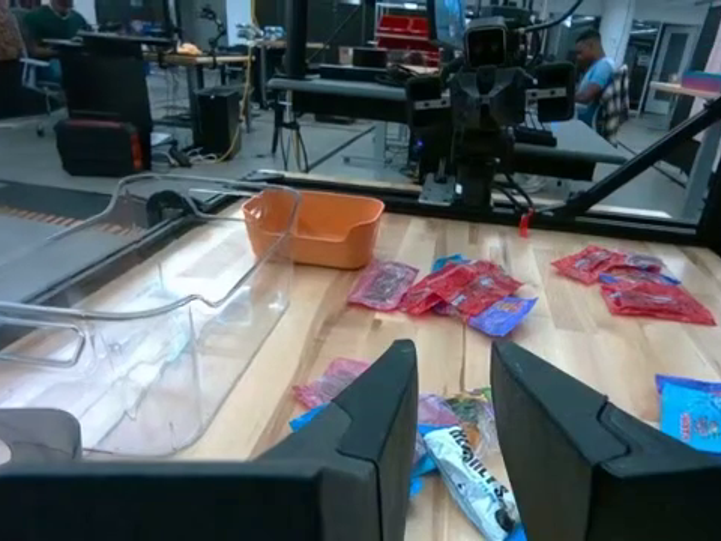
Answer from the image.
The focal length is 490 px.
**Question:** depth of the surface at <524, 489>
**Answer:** From the lens, the surface at <524, 489> is about 8.1 centimeters away.

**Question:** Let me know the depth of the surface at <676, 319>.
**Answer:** The surface at <676, 319> is at a depth of 47.5 centimeters.

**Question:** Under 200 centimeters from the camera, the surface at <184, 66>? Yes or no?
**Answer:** no

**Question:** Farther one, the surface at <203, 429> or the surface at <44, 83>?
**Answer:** Of the surface at <203, 429> and the surface at <44, 83>, the one sitting further away is the surface at <44, 83>.

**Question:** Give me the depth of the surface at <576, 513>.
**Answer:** The surface at <576, 513> sits 6.2 centimeters from the camera.

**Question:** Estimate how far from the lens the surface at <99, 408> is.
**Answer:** Measured from the camera, the surface at <99, 408> is 34.7 centimeters away.

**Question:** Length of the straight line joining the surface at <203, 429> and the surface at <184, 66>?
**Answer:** The distance from the surface at <203, 429> to the surface at <184, 66> is 487.2 centimeters.

